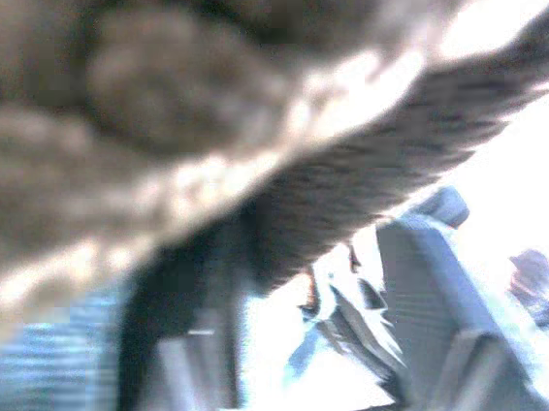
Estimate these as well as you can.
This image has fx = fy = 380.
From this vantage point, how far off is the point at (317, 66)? 1.9 inches
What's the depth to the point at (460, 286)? 2.6 inches
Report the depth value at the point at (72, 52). 1.8 inches
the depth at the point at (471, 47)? 2.3 inches
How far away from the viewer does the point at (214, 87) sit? 1.9 inches
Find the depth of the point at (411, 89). 2.4 inches
